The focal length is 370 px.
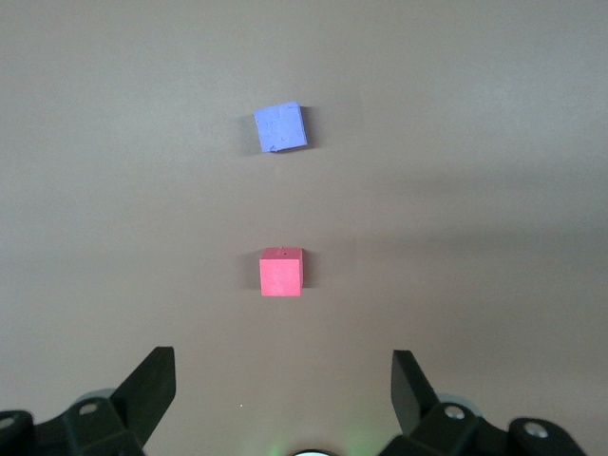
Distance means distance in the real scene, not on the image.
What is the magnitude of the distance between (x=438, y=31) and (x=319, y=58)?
0.17m

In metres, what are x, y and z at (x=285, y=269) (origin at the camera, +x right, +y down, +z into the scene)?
(-0.032, 0.056, 0.553)

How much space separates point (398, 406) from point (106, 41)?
24.96 inches

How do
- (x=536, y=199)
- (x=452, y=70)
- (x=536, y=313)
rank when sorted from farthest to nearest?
(x=536, y=313) > (x=536, y=199) > (x=452, y=70)

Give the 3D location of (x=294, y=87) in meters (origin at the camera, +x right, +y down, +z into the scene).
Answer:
(-0.018, -0.215, 0.547)

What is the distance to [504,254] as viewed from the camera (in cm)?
58.6

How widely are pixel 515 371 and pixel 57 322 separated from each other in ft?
2.68

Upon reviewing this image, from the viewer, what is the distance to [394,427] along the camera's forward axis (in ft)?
2.20

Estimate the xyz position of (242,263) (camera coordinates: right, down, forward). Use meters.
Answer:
(-0.107, 0.053, 0.615)

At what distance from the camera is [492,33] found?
515 millimetres

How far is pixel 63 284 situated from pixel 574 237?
0.86m

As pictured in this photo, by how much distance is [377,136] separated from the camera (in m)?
0.56

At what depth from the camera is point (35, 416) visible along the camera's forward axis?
2.330ft

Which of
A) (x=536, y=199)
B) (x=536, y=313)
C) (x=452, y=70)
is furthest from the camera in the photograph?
(x=536, y=313)

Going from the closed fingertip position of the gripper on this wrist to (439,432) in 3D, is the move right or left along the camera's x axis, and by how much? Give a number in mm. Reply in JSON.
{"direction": "right", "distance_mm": 45}

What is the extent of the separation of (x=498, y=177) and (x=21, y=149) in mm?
757

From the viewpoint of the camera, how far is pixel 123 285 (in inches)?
25.06

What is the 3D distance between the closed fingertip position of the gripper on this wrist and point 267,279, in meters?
0.40

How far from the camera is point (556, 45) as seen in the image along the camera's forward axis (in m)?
0.51

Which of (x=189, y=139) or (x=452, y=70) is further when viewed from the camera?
(x=189, y=139)

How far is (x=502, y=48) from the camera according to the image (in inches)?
20.41

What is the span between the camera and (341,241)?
59.7 cm

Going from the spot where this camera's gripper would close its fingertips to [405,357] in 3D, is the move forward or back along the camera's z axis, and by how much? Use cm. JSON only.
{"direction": "back", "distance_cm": 2.2}

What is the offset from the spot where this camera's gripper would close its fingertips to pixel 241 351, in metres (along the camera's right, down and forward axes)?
(-0.106, 0.149, 0.489)

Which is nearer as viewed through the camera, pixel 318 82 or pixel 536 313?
pixel 318 82

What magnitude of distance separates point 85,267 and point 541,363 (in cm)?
80.2
